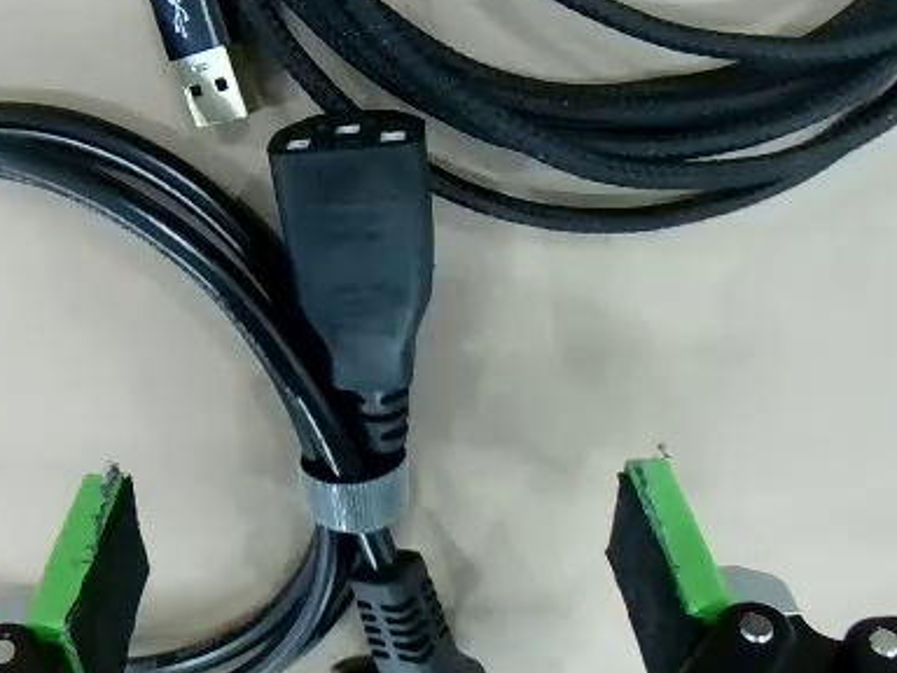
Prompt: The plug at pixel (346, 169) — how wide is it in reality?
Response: 0.020 m

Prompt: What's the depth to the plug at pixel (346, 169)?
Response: 0.118 m

